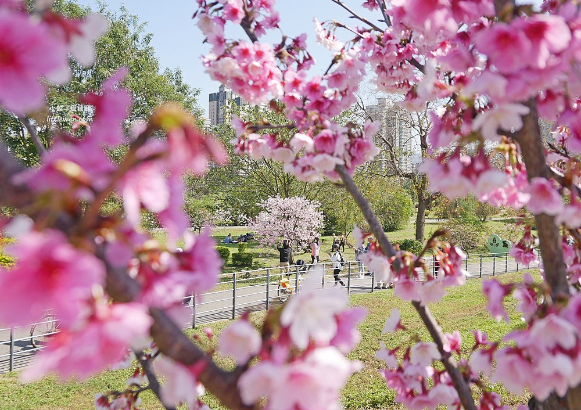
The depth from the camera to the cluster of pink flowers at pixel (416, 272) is 29.3 inches.
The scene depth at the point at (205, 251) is 13.5 inches.
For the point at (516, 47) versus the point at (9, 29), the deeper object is the point at (516, 47).
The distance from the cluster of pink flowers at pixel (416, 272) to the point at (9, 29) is 23.4 inches.
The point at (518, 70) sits 17.5 inches from the camera.
